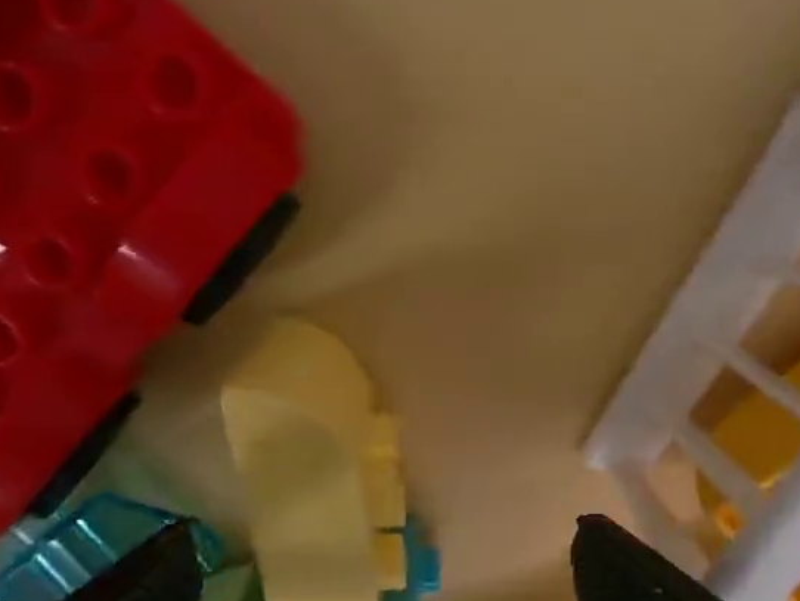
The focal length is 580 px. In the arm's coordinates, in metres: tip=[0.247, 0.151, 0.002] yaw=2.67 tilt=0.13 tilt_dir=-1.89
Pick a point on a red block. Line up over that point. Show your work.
Red block: pixel (92, 151)
Where the gripper would land: (387, 531)
Error right in the image ≈ -0.041 m
Error up in the image ≈ 0.062 m
Image right, in the arm's axes = (cos(yaw), sin(yaw)) = (cos(2.67), sin(2.67)) = (-0.891, 0.454)
Image up, in the arm's axes = (-sin(yaw), cos(yaw)) = (-0.454, -0.891)
Move = error right * image right + error up * image up = -0.041 * (-0.891, 0.454) + 0.062 * (-0.454, -0.891) = (0.008, -0.074) m
New position = tip + move = (0.247, 0.151) + (0.008, -0.074) = (0.255, 0.077) m
Distance to move = sqrt(0.008^2 + (-0.074)^2) = 0.074 m
Lined up to begin with (within 0.02 m)? 0.074 >= 0.02, so no
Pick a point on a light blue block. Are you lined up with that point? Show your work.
Light blue block: pixel (49, 557)
Where the gripper would land: (387, 531)
Error right in the image ≈ -0.066 m
Error up in the image ≈ -0.012 m
Image right, in the arm's axes = (cos(yaw), sin(yaw)) = (cos(2.67), sin(2.67)) = (-0.891, 0.454)
Image up, in the arm's axes = (-sin(yaw), cos(yaw)) = (-0.454, -0.891)
Move = error right * image right + error up * image up = -0.066 * (-0.891, 0.454) + (-0.012) * (-0.454, -0.891) = (0.064, -0.019) m
New position = tip + move = (0.247, 0.151) + (0.064, -0.019) = (0.311, 0.132) m
Distance to move = sqrt(0.064^2 + (-0.019)^2) = 0.067 m
Lined up (within 0.02 m)? 0.067 >= 0.02, so no
